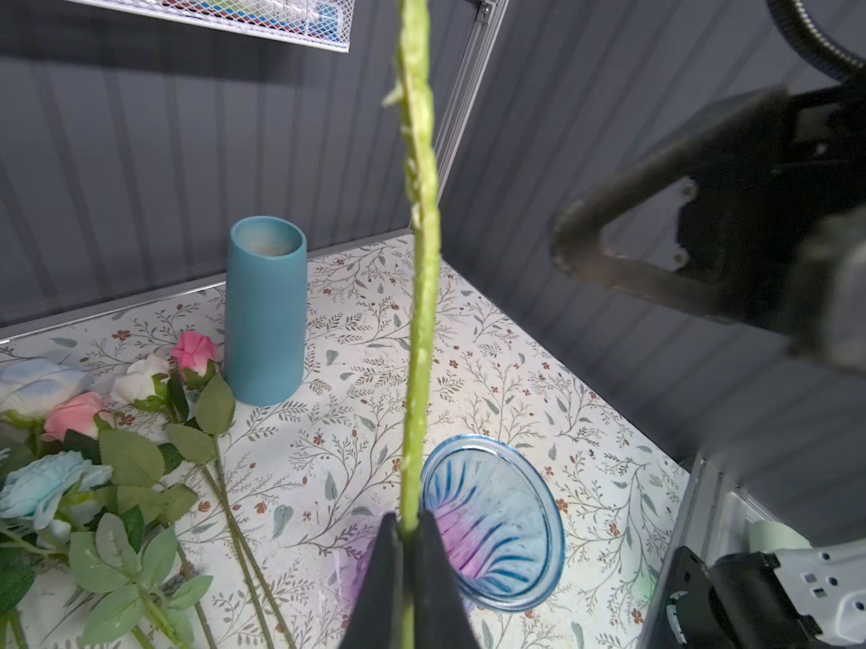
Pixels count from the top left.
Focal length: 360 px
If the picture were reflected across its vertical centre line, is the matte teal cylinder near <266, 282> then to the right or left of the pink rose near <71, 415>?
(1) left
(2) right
1

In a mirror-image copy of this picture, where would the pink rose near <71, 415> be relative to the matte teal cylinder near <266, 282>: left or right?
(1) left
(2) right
2

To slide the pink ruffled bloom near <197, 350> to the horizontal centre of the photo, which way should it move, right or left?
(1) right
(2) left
1

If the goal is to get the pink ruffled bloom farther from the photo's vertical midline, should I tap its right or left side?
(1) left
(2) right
2

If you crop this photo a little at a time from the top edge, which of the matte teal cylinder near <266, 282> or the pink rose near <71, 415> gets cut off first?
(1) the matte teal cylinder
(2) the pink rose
1

